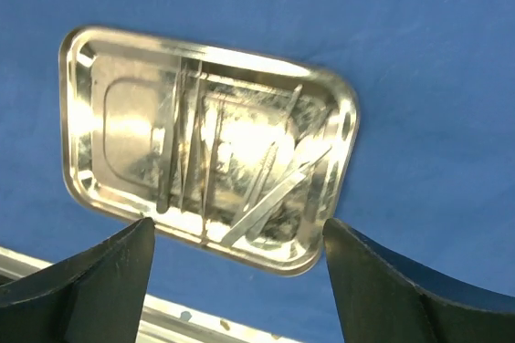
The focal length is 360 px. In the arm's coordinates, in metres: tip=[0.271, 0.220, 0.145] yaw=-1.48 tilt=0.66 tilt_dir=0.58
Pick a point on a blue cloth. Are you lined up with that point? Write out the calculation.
Blue cloth: pixel (426, 36)
Where the gripper would land if lowered vertically: (299, 159)
Error right in the picture: about 0.073 m
Error up in the picture: about 0.083 m
Picture right, in the arm's axes = (cos(yaw), sin(yaw)) = (cos(-1.48), sin(-1.48)) = (0.091, -0.996)
Picture up, in the arm's axes = (-sin(yaw), cos(yaw)) = (0.996, 0.091)
Move = error right * picture right + error up * picture up = 0.073 * (0.091, -0.996) + 0.083 * (0.996, 0.091) = (0.089, -0.065) m
Goal = tip + move = (0.271, 0.220) + (0.089, -0.065) = (0.360, 0.155) m
Distance to move = sqrt(0.089^2 + (-0.065)^2) = 0.110 m
Lined up (within 0.02 m)? 0.110 >= 0.02, so no
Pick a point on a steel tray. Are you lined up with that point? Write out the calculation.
Steel tray: pixel (221, 144)
Where the gripper would land if lowered vertically: (299, 159)
Error right in the picture: about -0.063 m
Error up in the picture: about 0.007 m
Picture right, in the arm's axes = (cos(yaw), sin(yaw)) = (cos(-1.48), sin(-1.48)) = (0.091, -0.996)
Picture up, in the arm's axes = (-sin(yaw), cos(yaw)) = (0.996, 0.091)
Move = error right * picture right + error up * picture up = -0.063 * (0.091, -0.996) + 0.007 * (0.996, 0.091) = (0.001, 0.063) m
Goal = tip + move = (0.271, 0.220) + (0.001, 0.063) = (0.272, 0.283) m
Distance to move = sqrt(0.001^2 + 0.063^2) = 0.063 m
Lined up (within 0.02 m)? 0.063 >= 0.02, so no
